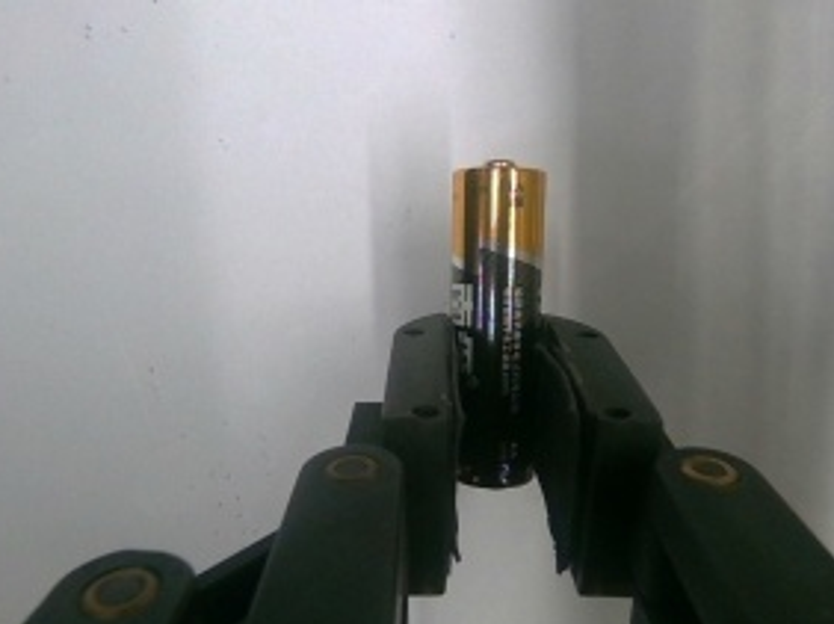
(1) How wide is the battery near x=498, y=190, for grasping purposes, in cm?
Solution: Just about 1.2 centimeters.
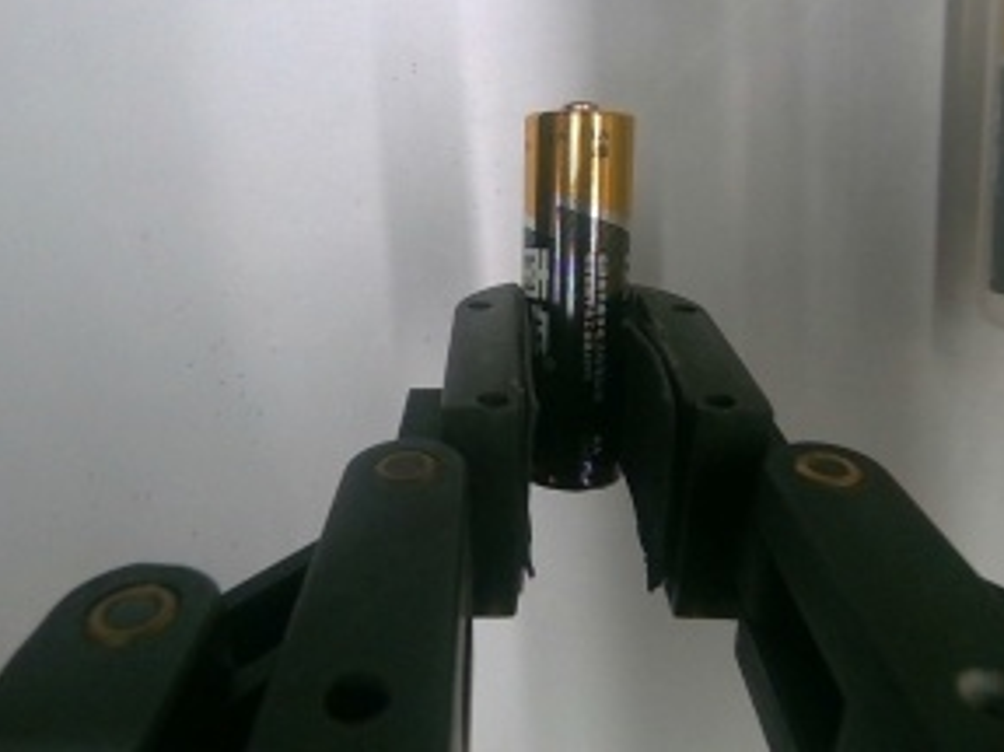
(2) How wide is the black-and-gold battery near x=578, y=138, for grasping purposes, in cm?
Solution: Just about 1.1 centimeters.
